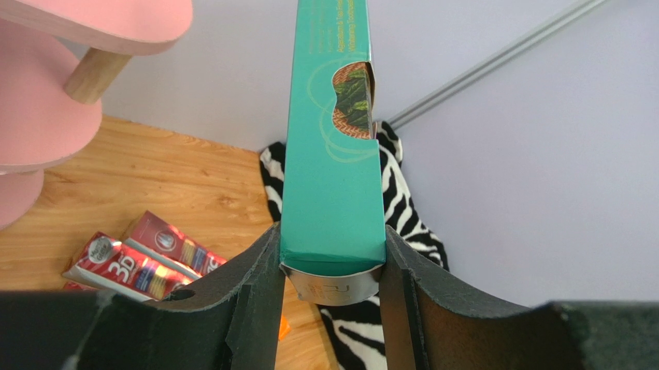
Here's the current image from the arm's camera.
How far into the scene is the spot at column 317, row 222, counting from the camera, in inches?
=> 5.1 inches.
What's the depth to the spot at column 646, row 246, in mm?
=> 661 millimeters.
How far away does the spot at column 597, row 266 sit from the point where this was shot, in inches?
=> 27.5 inches.
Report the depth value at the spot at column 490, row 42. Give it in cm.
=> The spot at column 490, row 42 sits about 78.7 centimeters away.
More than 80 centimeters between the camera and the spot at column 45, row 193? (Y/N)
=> N
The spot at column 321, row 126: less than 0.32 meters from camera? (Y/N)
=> Y
